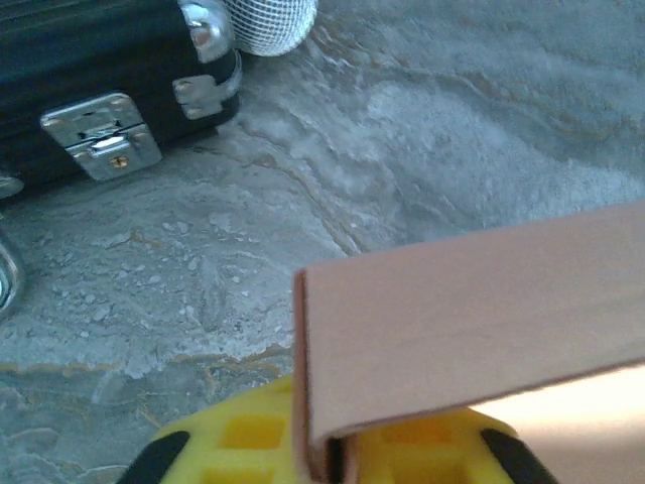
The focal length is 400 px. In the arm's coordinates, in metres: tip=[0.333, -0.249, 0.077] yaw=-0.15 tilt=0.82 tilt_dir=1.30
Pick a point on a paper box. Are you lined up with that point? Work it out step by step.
Paper box: at (454, 323)
Spot straight below the gripper: (332, 391)
Offset right in the image ≈ 0.016 m
Offset up in the image ≈ 0.010 m
Image right, in the arm's axes = (cos(yaw), sin(yaw)) = (cos(-0.15), sin(-0.15)) = (0.989, -0.149)
Image up, in the arm's axes = (-sin(yaw), cos(yaw)) = (0.149, 0.989)
Move = offset right × image right + offset up × image up = 0.016 × (0.989, -0.149) + 0.010 × (0.149, 0.989) = (0.017, 0.008) m
Goal = tip + move = (0.333, -0.249) + (0.017, 0.008) = (0.350, -0.241) m
Distance to move = √(0.017² + 0.008²) = 0.019 m
Lined up (within 0.02 m)? 0.019 < 0.02, so yes
